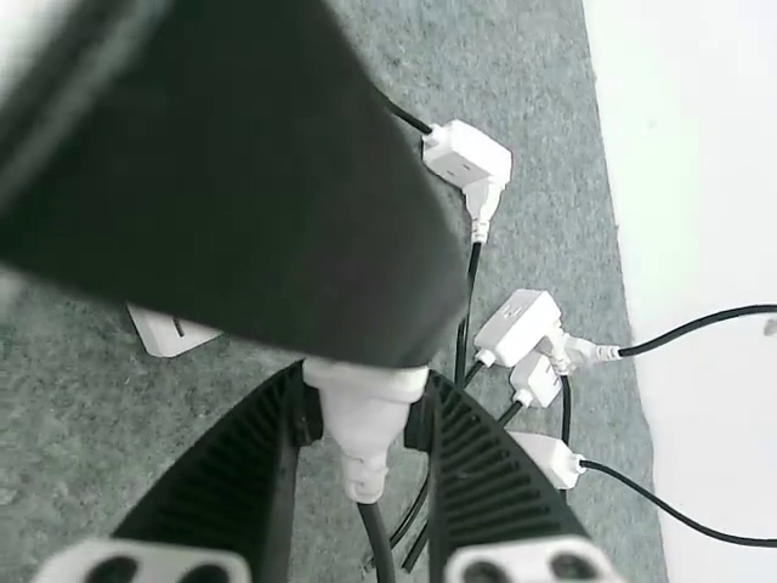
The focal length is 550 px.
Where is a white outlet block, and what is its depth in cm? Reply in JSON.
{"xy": [168, 337], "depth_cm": 20.1}
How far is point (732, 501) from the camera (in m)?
0.436
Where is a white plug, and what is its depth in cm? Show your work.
Pixel: (536, 381)
Edges: (517, 400), (552, 365)
Span in the image = √((552 - 517)² + (400 - 365)²) = 49 px
Actual span ≈ 3.1 cm
Distance from the camera = focal length · actual span / span in the image = 550 · 3.1 / 49 = 34.8 cm
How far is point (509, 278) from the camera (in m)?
0.362
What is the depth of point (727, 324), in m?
0.416
